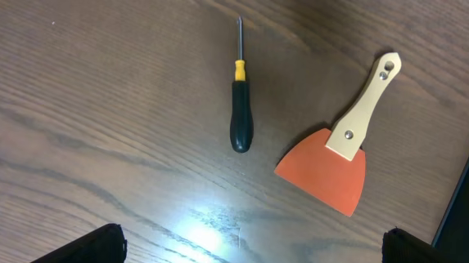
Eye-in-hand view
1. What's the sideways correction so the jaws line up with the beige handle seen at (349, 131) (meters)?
0.101 m to the right
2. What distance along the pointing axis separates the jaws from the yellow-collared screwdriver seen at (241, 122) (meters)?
Around 0.192 m
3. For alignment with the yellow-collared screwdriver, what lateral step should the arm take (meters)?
0.014 m to the left
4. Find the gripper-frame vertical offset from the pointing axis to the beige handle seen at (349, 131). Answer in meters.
0.039 m down
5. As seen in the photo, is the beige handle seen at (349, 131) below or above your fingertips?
Above
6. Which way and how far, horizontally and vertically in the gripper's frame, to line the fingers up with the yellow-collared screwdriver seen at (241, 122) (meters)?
0.014 m to the left, then 0.027 m down
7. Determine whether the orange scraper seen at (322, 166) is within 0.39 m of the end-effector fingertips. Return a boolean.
True
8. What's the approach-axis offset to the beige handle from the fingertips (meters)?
Around 0.195 m
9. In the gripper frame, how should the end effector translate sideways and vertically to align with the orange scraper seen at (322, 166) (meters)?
0.072 m to the right, then 0.072 m down
